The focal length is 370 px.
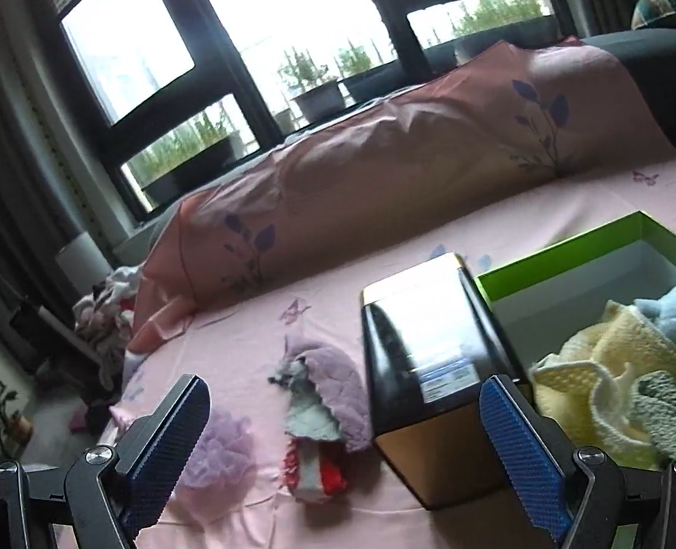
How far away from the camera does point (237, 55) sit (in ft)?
3.63

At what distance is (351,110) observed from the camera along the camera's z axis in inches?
50.41

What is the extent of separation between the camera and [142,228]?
1.33 meters

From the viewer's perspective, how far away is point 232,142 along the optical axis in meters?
1.33

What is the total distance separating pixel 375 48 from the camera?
3.798 feet

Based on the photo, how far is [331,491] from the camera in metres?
0.27

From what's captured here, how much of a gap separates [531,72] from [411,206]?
1.089 feet

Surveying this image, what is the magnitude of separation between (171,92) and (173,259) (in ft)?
2.66

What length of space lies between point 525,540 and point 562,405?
9.9 cm

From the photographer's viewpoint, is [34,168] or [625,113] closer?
[625,113]

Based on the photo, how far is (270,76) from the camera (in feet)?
4.00

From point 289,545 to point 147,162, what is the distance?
1.50 meters

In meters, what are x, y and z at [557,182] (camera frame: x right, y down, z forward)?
(0.363, -0.154, 0.527)

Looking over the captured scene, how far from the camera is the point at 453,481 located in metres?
0.21

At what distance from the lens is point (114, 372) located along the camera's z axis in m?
0.80

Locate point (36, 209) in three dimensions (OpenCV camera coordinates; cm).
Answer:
(-118.2, -25.3, 109.1)

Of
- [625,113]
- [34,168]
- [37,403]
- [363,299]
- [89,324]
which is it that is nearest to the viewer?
[363,299]

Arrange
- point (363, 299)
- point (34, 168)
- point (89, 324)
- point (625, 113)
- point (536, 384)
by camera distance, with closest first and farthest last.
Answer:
point (536, 384), point (363, 299), point (625, 113), point (89, 324), point (34, 168)

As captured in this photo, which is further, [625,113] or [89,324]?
[89,324]

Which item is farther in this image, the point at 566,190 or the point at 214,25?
the point at 214,25

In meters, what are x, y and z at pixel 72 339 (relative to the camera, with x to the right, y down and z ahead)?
(-1.045, 0.254, 1.179)

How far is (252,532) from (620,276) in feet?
1.46

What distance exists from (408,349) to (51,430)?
219.3cm
